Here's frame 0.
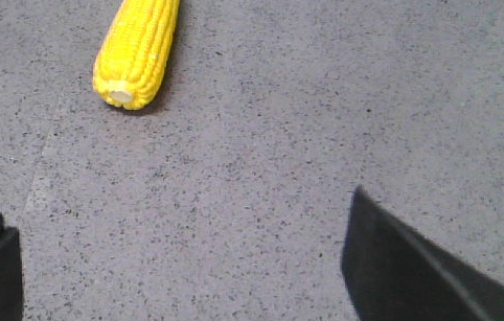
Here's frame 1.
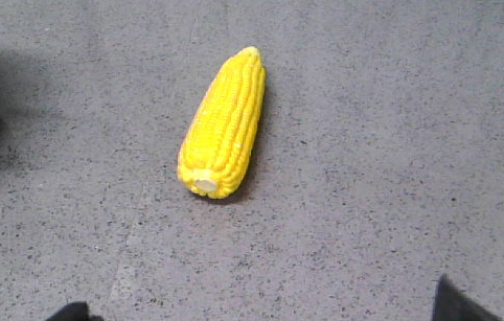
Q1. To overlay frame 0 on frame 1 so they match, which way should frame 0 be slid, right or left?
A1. right

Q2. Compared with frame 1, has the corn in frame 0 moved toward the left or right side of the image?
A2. left

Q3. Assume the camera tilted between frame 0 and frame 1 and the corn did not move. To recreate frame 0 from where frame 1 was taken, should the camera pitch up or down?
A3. down

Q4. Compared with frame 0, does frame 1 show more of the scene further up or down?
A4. up

